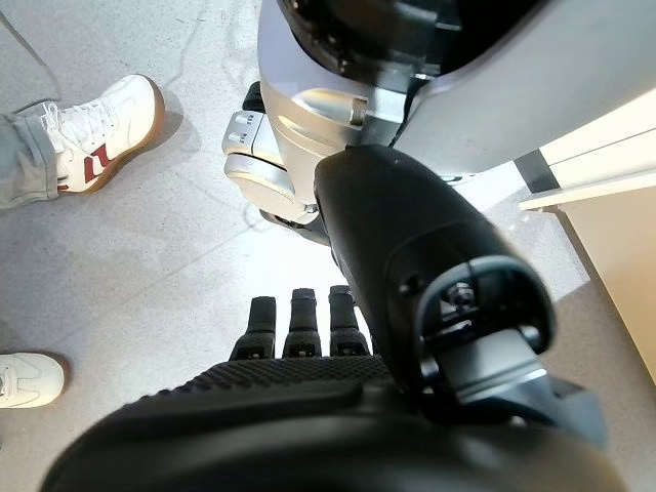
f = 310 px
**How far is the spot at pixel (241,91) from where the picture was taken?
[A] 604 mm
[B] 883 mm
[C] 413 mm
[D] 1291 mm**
B

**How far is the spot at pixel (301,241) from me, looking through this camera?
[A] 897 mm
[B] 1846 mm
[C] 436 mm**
A

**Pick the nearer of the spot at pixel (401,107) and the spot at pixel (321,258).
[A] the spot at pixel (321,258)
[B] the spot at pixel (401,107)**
B

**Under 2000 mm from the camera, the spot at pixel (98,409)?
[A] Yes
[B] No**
A

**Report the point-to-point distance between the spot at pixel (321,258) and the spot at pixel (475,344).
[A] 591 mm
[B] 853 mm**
B

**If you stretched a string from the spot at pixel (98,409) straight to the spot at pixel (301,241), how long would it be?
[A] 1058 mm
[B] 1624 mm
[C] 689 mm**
C

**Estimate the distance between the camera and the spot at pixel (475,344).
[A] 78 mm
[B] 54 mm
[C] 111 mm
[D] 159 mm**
B

